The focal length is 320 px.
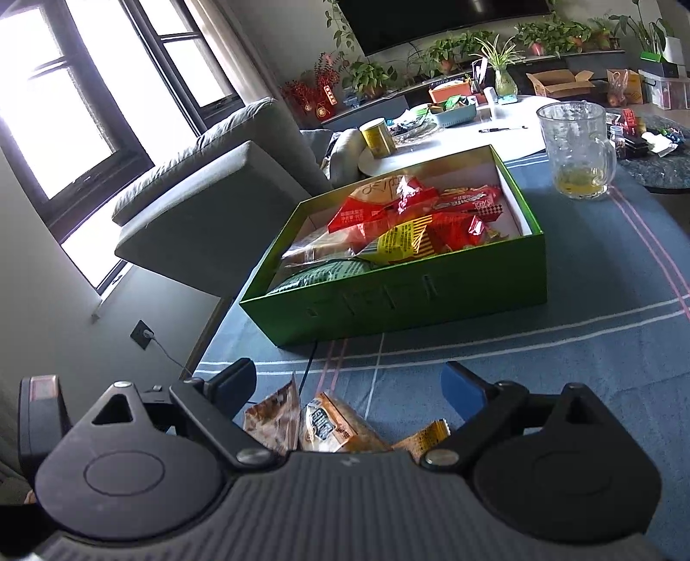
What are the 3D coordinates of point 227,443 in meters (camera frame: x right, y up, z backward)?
(-0.026, -0.034, -0.059)

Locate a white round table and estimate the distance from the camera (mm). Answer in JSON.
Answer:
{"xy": [474, 129], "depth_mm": 837}

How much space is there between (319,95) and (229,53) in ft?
2.529

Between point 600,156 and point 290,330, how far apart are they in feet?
1.223

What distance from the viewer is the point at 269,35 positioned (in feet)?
6.247

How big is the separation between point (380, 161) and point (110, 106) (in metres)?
1.292

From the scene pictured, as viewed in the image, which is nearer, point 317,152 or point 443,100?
point 317,152

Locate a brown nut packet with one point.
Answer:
[276, 418]

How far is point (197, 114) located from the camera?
63.35 inches

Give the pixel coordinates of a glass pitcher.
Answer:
(576,146)

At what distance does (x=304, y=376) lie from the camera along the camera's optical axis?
286 millimetres

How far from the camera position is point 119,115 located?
3.460 feet

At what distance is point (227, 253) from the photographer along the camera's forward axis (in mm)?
791

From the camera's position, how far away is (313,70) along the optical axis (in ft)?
6.889

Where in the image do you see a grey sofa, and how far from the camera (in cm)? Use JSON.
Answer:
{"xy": [194, 194], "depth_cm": 57.8}

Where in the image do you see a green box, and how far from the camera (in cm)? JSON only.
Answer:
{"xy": [410, 297], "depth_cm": 24.8}

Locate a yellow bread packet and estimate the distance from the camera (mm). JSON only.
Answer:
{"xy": [332, 427], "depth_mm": 182}

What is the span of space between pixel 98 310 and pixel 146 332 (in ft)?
0.742

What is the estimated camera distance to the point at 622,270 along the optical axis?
199 millimetres

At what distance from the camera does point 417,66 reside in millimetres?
1982

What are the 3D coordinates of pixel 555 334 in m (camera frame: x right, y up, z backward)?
(0.152, -0.035, -0.200)

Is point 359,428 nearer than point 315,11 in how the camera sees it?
Yes

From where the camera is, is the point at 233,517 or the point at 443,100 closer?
the point at 233,517
